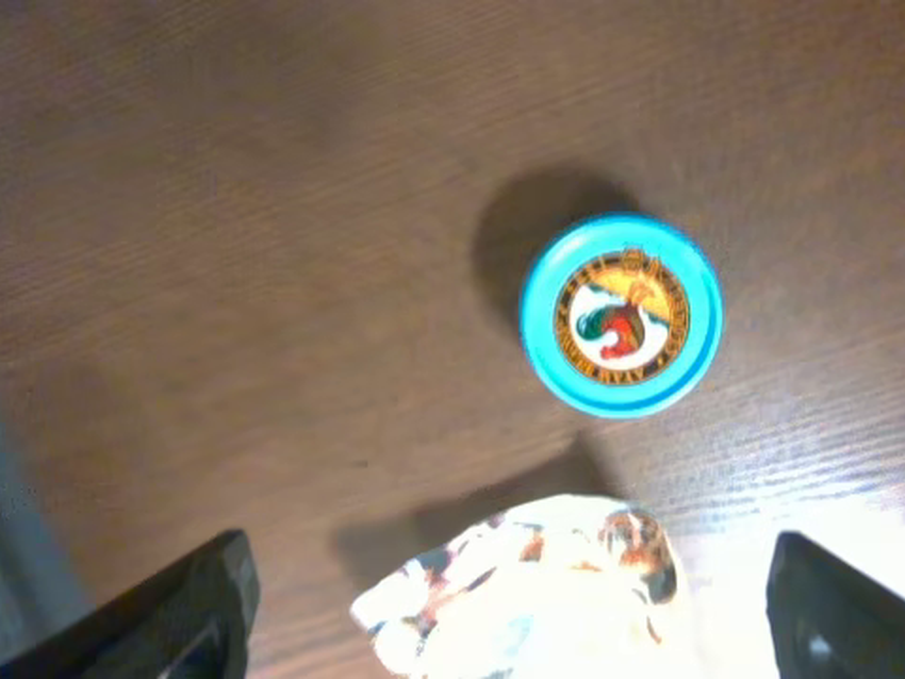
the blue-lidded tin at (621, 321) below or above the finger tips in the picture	above
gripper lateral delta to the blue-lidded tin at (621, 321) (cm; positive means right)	3.9
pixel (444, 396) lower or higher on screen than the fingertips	higher
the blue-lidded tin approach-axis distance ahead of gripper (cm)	13.4
